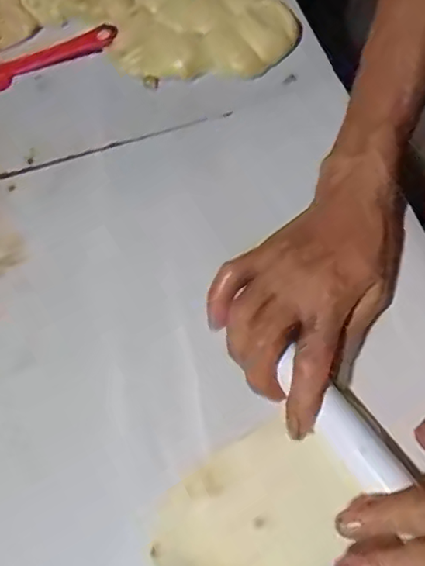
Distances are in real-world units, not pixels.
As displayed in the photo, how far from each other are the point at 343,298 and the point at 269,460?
4.10 inches

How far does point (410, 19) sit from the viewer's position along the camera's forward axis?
1.236 feet

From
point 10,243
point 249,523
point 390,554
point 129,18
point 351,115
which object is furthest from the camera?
point 129,18

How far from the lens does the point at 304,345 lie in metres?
0.337

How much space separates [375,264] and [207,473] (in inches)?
6.23

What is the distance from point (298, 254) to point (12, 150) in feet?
0.916

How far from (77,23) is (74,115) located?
11.1cm

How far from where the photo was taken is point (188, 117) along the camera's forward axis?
0.494 m

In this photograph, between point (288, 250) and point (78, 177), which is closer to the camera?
point (288, 250)

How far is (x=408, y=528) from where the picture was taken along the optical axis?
0.980 ft

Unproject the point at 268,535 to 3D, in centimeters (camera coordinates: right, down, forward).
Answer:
(3.2, 13.9, 34.1)

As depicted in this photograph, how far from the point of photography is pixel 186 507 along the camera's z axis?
34.8cm

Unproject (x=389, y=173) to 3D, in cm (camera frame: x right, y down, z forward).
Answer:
(11.2, -7.0, 36.1)

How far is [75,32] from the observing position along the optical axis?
0.549m

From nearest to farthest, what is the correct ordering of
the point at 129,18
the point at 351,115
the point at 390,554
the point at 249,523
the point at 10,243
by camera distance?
the point at 390,554 → the point at 249,523 → the point at 351,115 → the point at 10,243 → the point at 129,18

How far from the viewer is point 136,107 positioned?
0.502 metres

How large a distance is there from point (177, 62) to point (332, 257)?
26.5 centimetres

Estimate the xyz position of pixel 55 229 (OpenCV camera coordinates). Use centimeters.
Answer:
(-12.0, -4.2, 45.8)

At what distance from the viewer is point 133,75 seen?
0.517 m

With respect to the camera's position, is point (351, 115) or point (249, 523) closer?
point (249, 523)

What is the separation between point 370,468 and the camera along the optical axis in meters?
0.326

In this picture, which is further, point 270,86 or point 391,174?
point 270,86

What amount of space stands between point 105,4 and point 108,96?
0.385 feet
